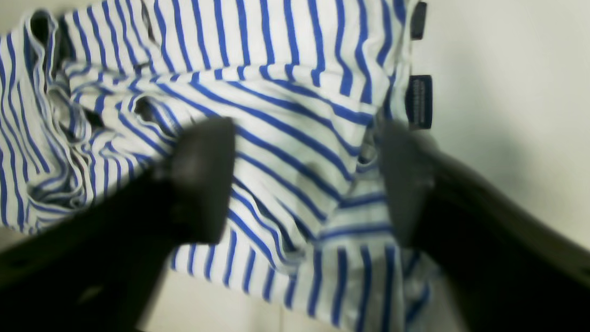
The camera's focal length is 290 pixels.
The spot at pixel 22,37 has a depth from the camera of 29.7 cm.
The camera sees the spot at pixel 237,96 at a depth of 20.8 cm.
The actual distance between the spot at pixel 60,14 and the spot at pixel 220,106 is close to 21.2 cm.
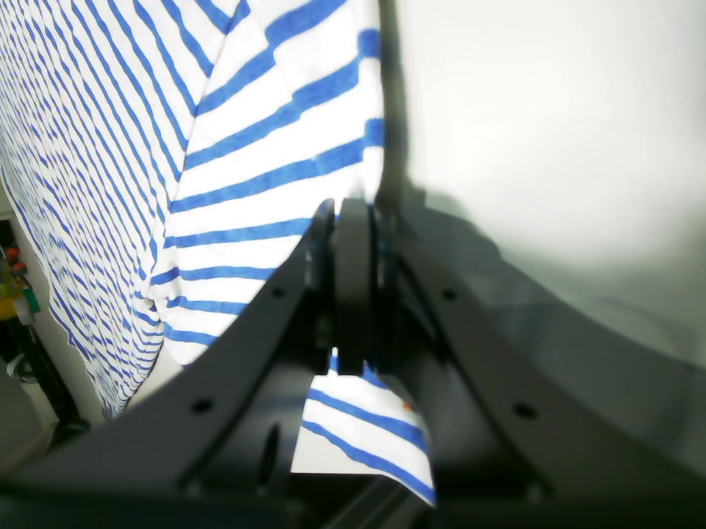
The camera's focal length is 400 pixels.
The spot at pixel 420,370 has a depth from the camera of 8.3 cm.
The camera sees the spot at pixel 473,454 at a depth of 6.1 cm.
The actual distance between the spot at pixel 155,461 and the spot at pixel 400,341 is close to 5.4 cm.
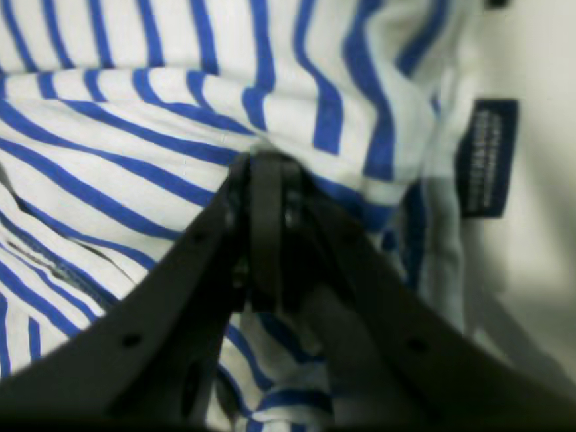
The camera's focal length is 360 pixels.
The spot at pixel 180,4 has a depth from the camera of 11.2 cm.
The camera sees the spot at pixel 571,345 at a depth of 11.2 cm.
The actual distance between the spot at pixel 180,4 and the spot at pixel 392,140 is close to 7.9 cm.
